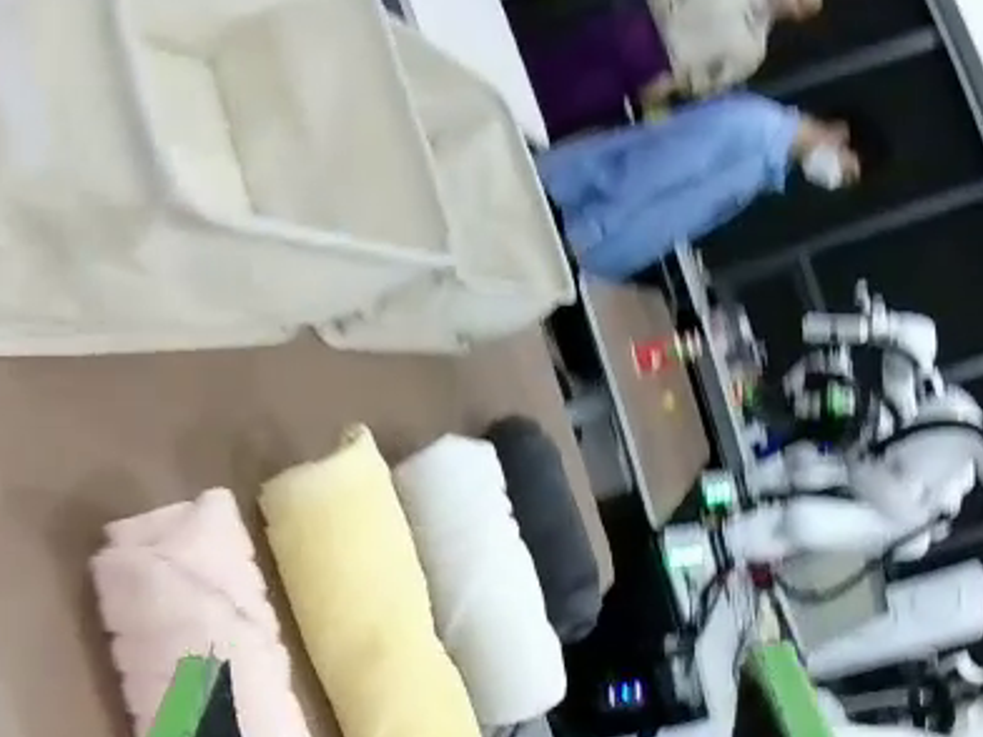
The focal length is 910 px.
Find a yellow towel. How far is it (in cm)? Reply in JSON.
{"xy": [334, 517], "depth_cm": 48.9}
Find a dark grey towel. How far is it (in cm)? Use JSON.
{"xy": [557, 542], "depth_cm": 80.4}
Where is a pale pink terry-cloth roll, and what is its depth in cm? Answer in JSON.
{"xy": [179, 580], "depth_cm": 35.2}
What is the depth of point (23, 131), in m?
0.323
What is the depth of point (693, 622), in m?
2.109
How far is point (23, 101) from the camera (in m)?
0.321
